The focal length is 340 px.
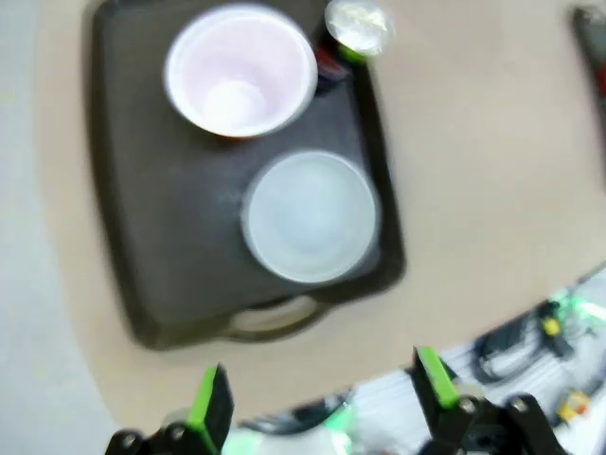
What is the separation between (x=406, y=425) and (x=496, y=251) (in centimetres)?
38.4

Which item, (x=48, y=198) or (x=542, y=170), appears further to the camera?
(x=542, y=170)

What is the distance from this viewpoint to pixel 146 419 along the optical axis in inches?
12.71

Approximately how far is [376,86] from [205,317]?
0.287 metres

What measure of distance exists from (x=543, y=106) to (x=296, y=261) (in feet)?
1.452

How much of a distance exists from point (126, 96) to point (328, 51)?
0.203m

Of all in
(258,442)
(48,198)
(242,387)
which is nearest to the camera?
(48,198)

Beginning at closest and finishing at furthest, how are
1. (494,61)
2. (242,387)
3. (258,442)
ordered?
1. (242,387)
2. (494,61)
3. (258,442)

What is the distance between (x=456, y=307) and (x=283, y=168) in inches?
10.98

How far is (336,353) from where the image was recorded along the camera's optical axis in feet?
1.196

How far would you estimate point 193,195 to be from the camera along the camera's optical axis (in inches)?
12.41

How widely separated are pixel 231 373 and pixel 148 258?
0.489 feet

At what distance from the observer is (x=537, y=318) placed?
61.1 centimetres

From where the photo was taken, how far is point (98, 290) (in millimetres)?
303

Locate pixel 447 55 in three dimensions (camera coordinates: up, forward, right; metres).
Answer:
(0.221, 0.364, 0.181)

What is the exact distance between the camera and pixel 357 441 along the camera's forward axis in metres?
0.535

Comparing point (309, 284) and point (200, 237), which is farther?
point (309, 284)

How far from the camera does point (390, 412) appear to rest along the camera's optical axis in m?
0.553

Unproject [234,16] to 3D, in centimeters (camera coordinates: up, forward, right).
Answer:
(15.6, 21.1, -4.9)

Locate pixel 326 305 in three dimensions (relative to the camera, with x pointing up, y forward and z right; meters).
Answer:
(-0.072, 0.333, 0.023)

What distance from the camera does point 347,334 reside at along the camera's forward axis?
365mm

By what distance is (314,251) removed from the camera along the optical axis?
0.975 feet
